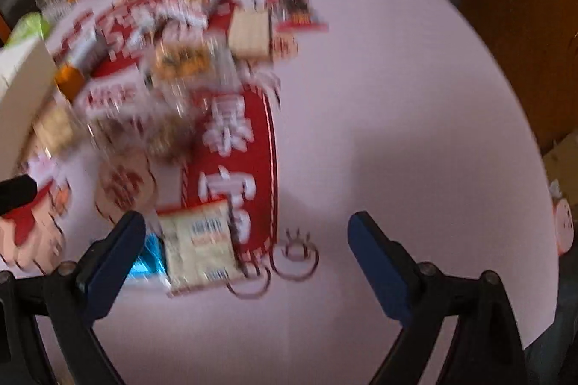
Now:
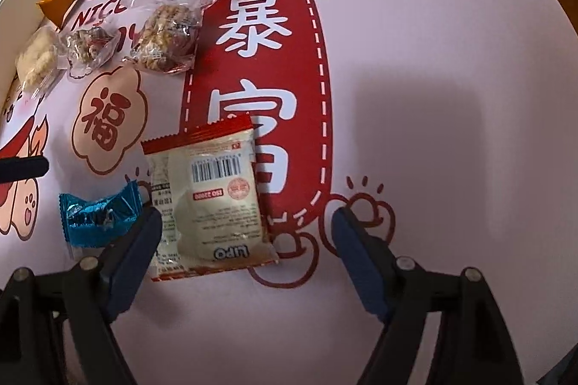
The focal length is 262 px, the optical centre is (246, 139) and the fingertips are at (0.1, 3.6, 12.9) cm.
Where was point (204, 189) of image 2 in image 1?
[200, 239]
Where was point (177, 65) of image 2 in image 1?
[177, 157]
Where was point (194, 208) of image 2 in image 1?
[194, 250]
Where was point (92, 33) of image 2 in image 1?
[111, 123]
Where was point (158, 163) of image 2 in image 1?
[169, 224]
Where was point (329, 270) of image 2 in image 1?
[278, 287]
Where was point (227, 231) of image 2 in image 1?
[214, 263]
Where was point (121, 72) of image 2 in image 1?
[133, 154]
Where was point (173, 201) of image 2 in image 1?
[180, 246]
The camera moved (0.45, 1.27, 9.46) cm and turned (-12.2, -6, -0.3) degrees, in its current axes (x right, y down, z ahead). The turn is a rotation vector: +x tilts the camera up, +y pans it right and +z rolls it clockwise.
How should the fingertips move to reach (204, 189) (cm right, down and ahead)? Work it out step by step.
Match in image 1: (200, 239)
Lens distortion: too large to triangulate
Depth ≈ 13.5 cm
Right of the camera = (x - centre x) · depth / focal length = (204 - 246) · 13.5 / 262 = -2.2 cm
Down from the camera = (y - centre y) · depth / focal length = (189 - 139) · 13.5 / 262 = 2.6 cm
Offset = (right, down, depth) - fingertips = (-2.2, 2.6, 13.5) - (0.1, 3.6, 12.9) = (-2.3, -1.0, 0.6) cm
Between the fingers? maybe
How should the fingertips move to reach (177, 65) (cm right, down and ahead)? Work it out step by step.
Match in image 1: (177, 157)
Lens distortion: too large to triangulate
Depth ≈ 16.1 cm
Right of the camera ≈ -4.4 cm
Down from the camera ≈ -4.8 cm
Offset = (right, down, depth) - fingertips = (-4.4, -4.8, 16.1) - (0.1, 3.6, 12.9) = (-4.5, -8.4, 3.2) cm
Between the fingers? no
